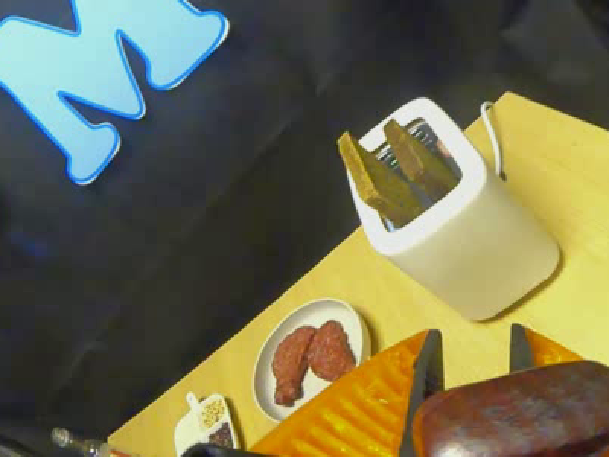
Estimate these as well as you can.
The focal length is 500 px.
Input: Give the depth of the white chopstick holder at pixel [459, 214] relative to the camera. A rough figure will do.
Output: I'd estimate 37 centimeters.
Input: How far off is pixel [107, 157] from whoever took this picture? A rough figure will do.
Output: 73 centimeters, roughly.
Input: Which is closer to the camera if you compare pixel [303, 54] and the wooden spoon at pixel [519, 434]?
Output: That's the wooden spoon at pixel [519, 434].
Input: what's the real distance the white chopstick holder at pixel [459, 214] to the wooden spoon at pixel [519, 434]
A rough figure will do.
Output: That's roughly 32 centimeters.
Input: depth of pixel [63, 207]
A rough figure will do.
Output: Maybe 75 centimeters.
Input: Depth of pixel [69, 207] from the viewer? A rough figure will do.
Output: About 75 centimeters from the camera.
